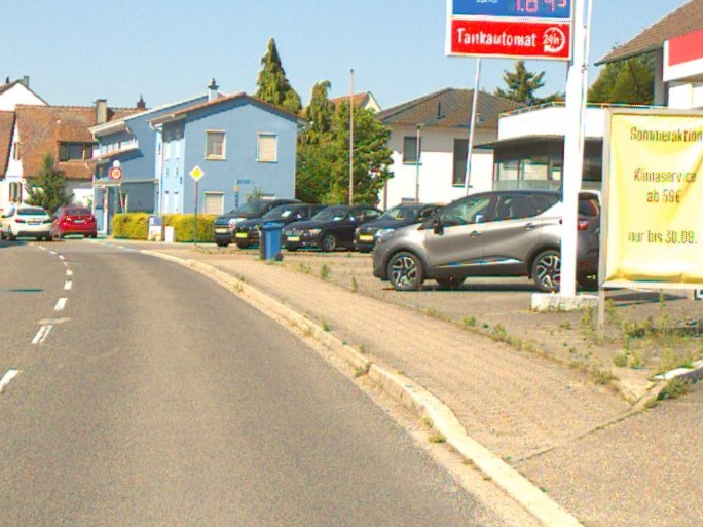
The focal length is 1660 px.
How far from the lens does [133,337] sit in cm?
1887

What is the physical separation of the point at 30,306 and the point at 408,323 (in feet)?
23.8

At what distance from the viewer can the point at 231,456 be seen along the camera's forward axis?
33.2 feet

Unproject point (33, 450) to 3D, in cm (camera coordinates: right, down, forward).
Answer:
(-196, 110, 1019)

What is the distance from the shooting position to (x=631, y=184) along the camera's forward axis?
1708cm

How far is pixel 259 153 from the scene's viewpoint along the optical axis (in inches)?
3100

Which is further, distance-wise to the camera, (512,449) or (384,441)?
(384,441)

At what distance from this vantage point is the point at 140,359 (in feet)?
53.5

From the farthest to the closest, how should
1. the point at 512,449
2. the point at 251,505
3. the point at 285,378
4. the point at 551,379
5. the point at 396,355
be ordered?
1. the point at 396,355
2. the point at 285,378
3. the point at 551,379
4. the point at 512,449
5. the point at 251,505

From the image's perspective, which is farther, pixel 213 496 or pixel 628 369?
pixel 628 369

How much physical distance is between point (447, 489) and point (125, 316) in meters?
13.8

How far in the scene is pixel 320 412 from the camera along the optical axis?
12.4 m

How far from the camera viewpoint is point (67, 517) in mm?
8019

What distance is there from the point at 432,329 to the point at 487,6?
4.73 meters

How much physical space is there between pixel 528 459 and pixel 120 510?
9.08 ft

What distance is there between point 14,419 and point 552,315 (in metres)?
10.1

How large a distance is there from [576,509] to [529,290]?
1765 centimetres

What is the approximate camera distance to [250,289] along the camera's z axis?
29446mm

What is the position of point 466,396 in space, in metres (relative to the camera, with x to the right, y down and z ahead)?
(0.85, 0.94, 12.56)

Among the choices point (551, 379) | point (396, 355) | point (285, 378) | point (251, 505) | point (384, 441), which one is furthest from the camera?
point (396, 355)

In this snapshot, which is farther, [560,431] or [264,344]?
[264,344]

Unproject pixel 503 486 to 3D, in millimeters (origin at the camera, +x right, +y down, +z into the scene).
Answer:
(827, 1163, 9233)

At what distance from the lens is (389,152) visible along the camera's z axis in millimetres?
65134
